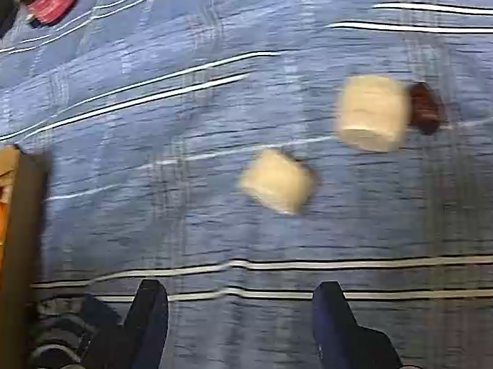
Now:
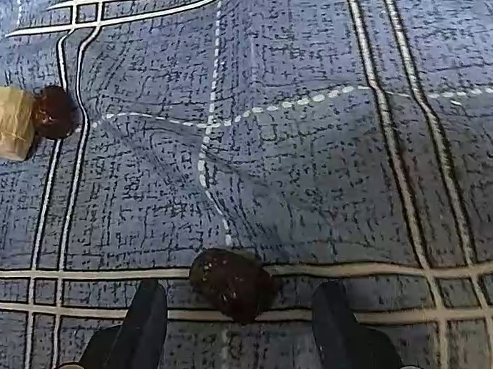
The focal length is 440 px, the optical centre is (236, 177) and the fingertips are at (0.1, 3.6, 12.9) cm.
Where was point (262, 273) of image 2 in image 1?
out of view
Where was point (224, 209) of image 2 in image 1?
out of view
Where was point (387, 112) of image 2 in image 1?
out of view
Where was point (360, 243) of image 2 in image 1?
out of view
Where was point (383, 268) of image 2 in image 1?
out of view
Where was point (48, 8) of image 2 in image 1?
[373, 6]
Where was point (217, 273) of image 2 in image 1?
out of view
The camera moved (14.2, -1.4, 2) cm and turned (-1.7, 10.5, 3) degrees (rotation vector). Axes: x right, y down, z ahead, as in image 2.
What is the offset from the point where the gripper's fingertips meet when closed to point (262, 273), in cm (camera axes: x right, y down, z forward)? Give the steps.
In image 1: out of view, so can't triangulate
Depth ≈ 13.0 cm
Right of the camera = (x - centre x) · depth / focal length = (262 - 236) · 13.0 / 440 = 0.8 cm
Down from the camera = (y - centre y) · depth / focal length = (273 - 177) · 13.0 / 440 = 2.8 cm
Offset = (right, down, depth) - fingertips = (0.8, 2.8, 13.0) - (0.1, 3.6, 12.9) = (0.7, -0.8, 0.1) cm
If I closed now, would that point be between the fingertips? yes
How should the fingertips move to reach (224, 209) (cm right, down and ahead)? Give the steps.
In image 1: out of view, so can't triangulate
Depth ≈ 14.6 cm
Right of the camera = (x - centre x) · depth / focal length = (224 - 236) · 14.6 / 440 = -0.4 cm
Down from the camera = (y - centre y) · depth / focal length = (209 - 177) · 14.6 / 440 = 1.1 cm
Offset = (right, down, depth) - fingertips = (-0.4, 1.1, 14.6) - (0.1, 3.6, 12.9) = (-0.5, -2.5, 1.7) cm
If I closed now, would that point be between the fingertips? no
